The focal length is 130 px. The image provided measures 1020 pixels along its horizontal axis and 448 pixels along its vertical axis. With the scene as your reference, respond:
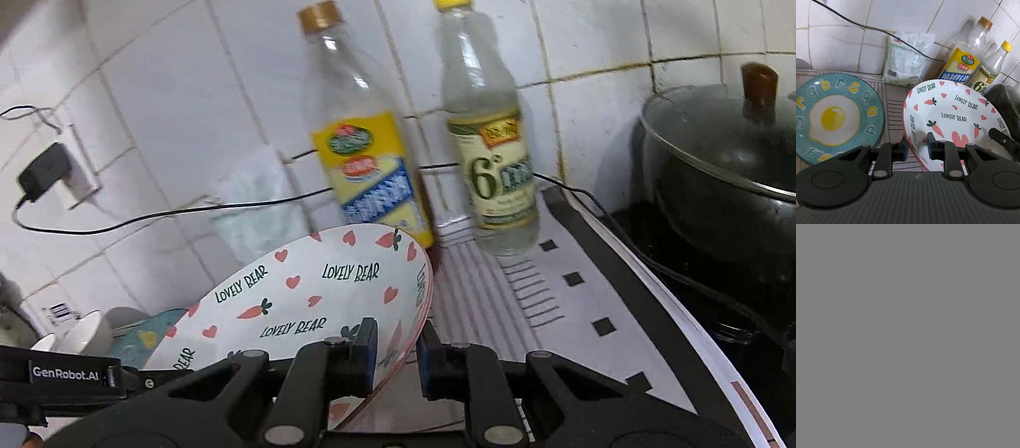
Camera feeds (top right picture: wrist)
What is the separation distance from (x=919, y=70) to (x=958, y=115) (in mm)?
227

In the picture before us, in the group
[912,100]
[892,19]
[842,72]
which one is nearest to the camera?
[912,100]

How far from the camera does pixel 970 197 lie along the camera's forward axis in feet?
0.137

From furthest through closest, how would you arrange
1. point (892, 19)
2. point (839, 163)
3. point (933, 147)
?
point (892, 19), point (933, 147), point (839, 163)

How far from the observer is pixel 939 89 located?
22.4cm

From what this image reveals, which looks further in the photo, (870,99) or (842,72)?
(842,72)

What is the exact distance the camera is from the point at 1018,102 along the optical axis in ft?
1.166

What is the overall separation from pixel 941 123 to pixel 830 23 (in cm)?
37.2

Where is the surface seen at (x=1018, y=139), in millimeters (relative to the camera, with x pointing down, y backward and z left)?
(105, -331, -393)

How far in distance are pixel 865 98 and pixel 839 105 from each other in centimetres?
6.7

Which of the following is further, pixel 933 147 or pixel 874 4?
pixel 874 4

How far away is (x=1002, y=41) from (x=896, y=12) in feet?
1.313

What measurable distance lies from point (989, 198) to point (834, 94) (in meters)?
0.342

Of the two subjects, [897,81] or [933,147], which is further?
[897,81]

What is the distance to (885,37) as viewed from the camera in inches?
12.60

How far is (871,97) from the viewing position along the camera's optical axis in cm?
29.8

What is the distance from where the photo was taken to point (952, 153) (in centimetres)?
8.1

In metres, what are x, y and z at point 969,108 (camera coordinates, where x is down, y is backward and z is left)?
(-0.006, -0.231, -0.118)

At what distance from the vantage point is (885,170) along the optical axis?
6.7 cm

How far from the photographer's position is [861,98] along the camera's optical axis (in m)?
0.301

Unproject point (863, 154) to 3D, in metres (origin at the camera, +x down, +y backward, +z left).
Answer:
(0.029, -0.083, 0.031)

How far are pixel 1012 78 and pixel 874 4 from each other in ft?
2.364

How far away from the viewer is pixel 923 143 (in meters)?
0.156
